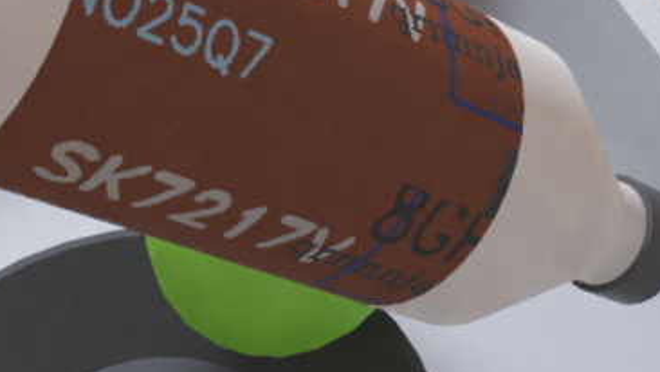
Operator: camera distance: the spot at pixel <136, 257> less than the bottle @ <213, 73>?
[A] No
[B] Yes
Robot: A
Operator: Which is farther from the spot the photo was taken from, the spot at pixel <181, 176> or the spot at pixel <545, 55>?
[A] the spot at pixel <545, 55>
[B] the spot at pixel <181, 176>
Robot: A
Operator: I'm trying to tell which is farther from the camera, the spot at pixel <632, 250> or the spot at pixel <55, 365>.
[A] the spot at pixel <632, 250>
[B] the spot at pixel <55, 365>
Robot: B
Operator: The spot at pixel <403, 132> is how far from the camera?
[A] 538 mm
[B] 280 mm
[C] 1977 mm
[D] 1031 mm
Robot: B
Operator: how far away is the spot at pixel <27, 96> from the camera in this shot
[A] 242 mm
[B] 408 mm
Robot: A
